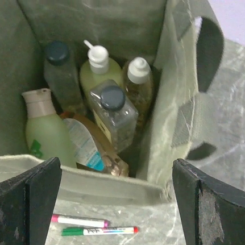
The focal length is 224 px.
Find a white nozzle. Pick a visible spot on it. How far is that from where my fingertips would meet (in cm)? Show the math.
Where the fingertips would meet: at (120, 160), depth ~ 14.9 cm
White nozzle: at (97, 68), depth ~ 35.3 cm
Ahead = object depth - fingertip depth = 35.3 - 14.9 = 20.4 cm
Right of the fingertips ~ -4.1 cm
Down from the fingertips ~ -12.2 cm
Straight-line distance = sqrt(ahead**2 + right**2 + down**2) = sqrt(20.4**2 + (-4.1)**2 + (-12.2)**2) = 24.1 cm
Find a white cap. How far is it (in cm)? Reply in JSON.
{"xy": [138, 79], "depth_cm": 32.5}
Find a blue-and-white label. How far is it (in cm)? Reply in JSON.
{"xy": [88, 149], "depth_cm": 41.1}
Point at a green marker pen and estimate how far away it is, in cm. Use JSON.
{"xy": [99, 230], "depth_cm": 41.3}
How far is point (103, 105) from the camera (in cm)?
30.7
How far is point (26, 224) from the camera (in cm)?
9.8
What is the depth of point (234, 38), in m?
0.556
